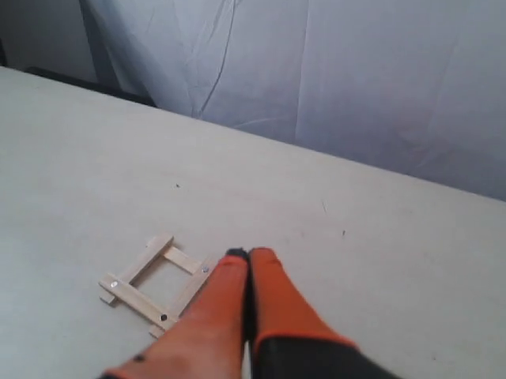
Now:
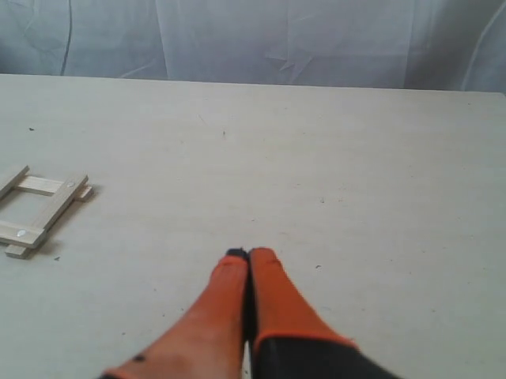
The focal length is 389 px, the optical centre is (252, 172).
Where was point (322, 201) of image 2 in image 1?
[434, 357]
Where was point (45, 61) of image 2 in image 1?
[191, 94]
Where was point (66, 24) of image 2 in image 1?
[216, 69]
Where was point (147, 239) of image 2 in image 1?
hidden
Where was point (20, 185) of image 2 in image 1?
[165, 255]
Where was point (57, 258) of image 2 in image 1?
hidden
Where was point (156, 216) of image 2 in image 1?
hidden
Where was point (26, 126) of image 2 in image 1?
[173, 181]
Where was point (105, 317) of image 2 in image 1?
out of view
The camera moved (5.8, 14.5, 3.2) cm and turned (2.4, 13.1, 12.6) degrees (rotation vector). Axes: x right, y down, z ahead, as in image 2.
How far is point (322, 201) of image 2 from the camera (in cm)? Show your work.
Match in image 1: (434, 357)
Lens distortion: small
With the camera's turn undone = (434, 357) rotated by (-2.4, -13.1, -12.6) degrees = (371, 328)
Disparity in y = 328 - 201 = 127 px
Pixels from centre = 328 - 172 = 156 px
Depth = (focal length × move down - pixels from centre × move ahead) / disparity = (389 × 14.5 - 156 × 3.2) / 127 = (5640.5 - 499.2) / 127 = 5141.3 / 127 = 40.5 cm
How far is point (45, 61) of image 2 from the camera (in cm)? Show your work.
Match in image 1: (191, 94)
Lens distortion: small
With the camera's turn undone = (191, 94) rotated by (-2.4, -13.1, -12.6) degrees = (81, 132)
Disparity in y = 132 - 61 = 71 px
Pixels from centre = 132 - 172 = -40 px
Depth = (focal length × move down - pixels from centre × move ahead) / disparity = (389 × 14.5 - (-40) × 3.2) / 71 = (5640.5 - (-128)) / 71 = 5768.5 / 71 = 81.2 cm
